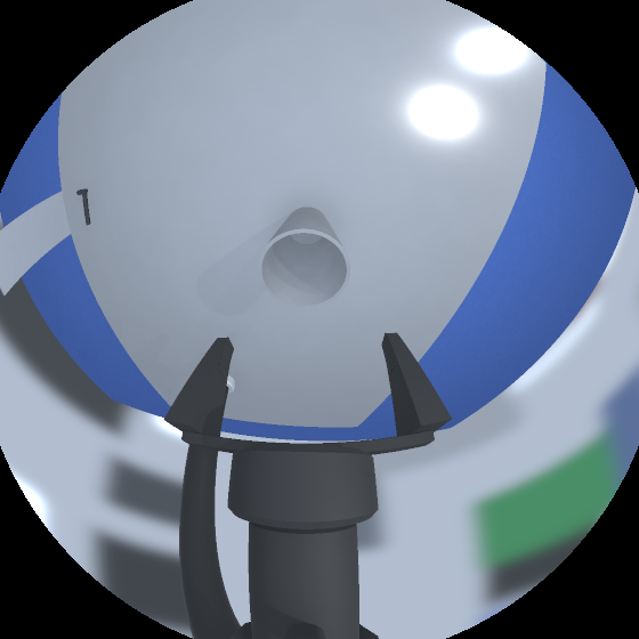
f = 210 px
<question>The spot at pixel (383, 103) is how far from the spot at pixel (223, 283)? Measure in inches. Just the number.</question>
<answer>12.4</answer>
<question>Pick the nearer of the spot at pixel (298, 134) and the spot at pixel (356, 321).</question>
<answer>spot at pixel (298, 134)</answer>
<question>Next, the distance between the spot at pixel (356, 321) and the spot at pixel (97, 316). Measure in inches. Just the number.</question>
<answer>107.6</answer>
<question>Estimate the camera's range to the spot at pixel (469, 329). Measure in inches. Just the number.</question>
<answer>67.6</answer>
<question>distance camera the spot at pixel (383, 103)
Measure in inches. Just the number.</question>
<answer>5.3</answer>
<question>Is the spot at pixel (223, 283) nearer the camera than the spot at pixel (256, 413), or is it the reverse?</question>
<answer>spot at pixel (223, 283)</answer>
